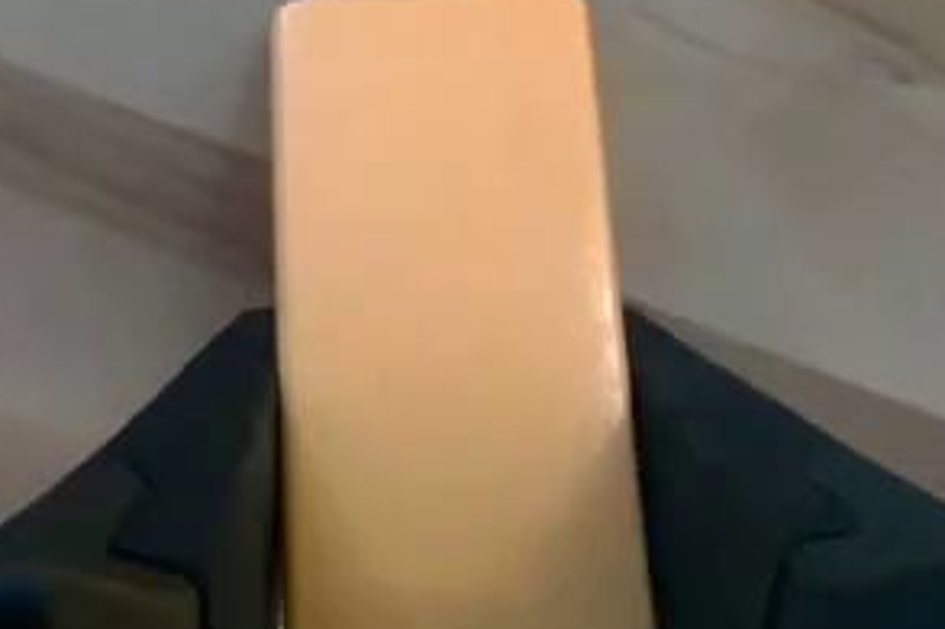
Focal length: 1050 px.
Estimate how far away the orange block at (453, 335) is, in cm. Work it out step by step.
Physical size ~ 2.8 cm
Endpoints: (281, 341), (616, 331)
Size in pixels = sqrt((616 - 281)**2 + (341 - 331)**2) = 335 px
Distance from the camera = focal length * physical size / size in pixels = 1050 * 2.8 / 335 = 8.8 cm
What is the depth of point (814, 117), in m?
0.104
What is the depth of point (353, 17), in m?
0.092
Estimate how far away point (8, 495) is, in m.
0.130
